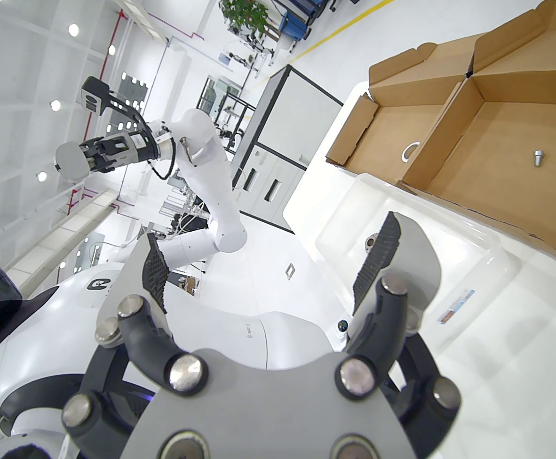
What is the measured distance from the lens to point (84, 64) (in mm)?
4155

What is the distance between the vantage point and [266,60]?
14.456 ft

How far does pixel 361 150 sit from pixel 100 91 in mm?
625

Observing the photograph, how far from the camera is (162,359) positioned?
0.198ft

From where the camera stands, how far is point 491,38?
335mm

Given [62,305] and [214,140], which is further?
[214,140]

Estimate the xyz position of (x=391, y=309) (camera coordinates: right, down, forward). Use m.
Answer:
(0.034, 0.025, 0.069)

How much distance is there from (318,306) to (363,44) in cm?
275.0

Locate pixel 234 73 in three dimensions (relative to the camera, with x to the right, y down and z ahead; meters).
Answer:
(-1.034, -3.549, 4.935)

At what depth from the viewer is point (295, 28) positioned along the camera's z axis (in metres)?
3.22

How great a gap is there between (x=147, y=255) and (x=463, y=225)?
0.35 meters

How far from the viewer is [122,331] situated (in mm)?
69

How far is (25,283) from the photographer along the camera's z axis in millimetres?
3760

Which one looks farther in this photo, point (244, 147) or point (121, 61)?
point (121, 61)

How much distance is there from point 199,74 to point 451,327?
621.2 cm

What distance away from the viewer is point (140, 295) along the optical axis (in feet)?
0.26

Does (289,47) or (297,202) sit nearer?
(297,202)
